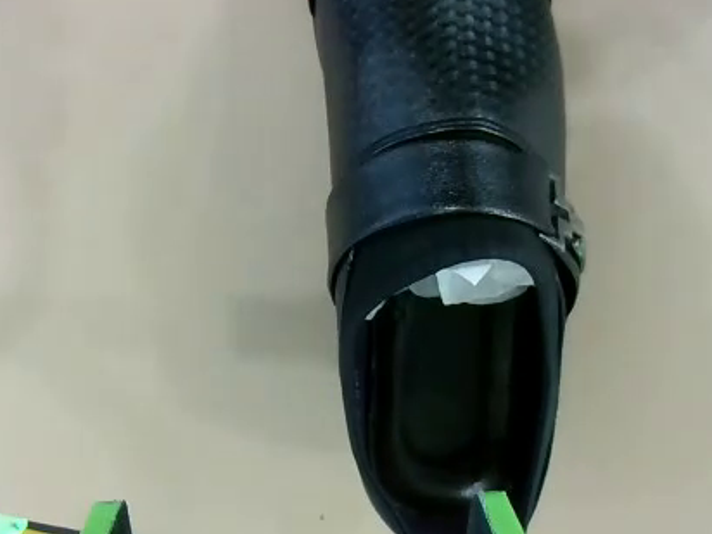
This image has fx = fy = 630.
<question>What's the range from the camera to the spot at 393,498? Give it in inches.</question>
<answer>7.4</answer>
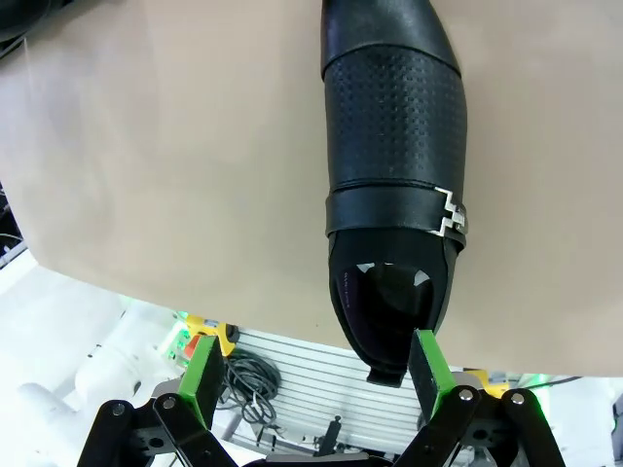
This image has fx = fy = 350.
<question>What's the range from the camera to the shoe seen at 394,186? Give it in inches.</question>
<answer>6.9</answer>
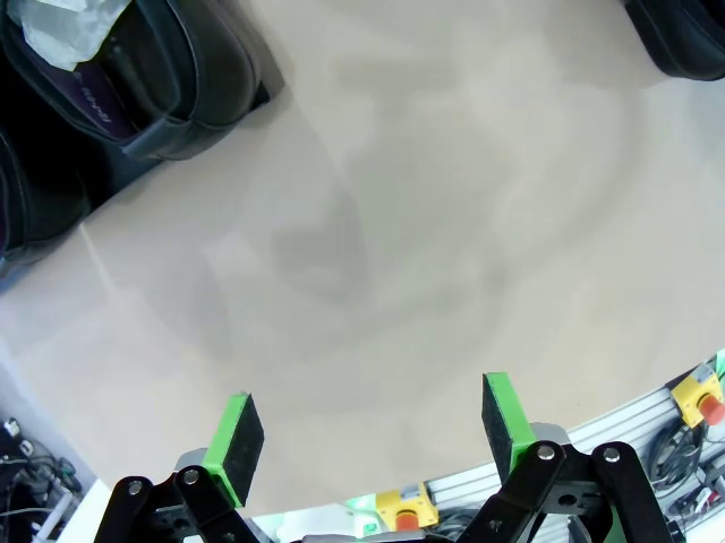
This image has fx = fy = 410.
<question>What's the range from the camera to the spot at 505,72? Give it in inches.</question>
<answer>10.2</answer>
